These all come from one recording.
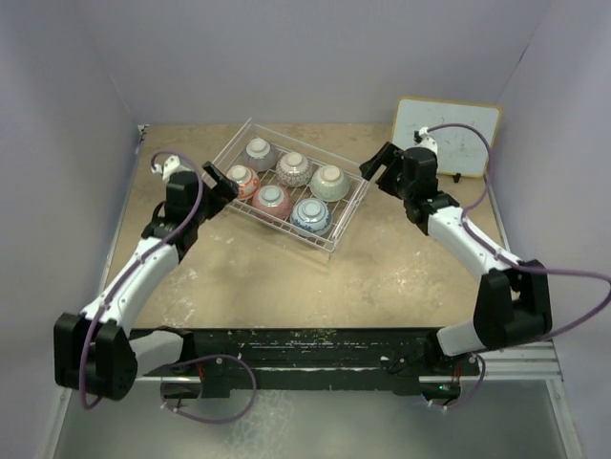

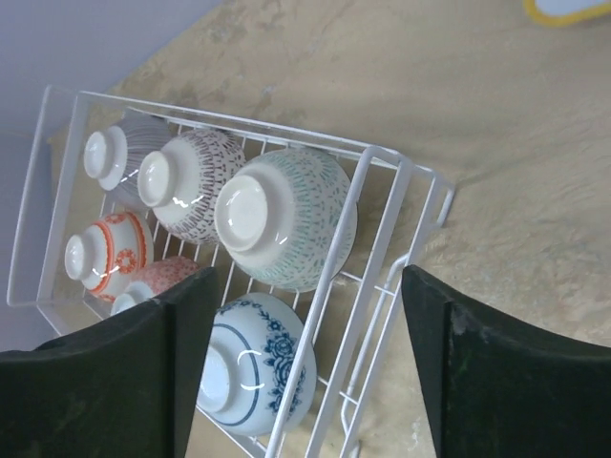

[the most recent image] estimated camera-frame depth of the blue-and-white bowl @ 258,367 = 267 mm
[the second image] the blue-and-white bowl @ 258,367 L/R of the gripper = Left
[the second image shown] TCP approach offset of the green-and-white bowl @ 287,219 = 80 mm
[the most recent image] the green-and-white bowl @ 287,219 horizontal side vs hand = Left
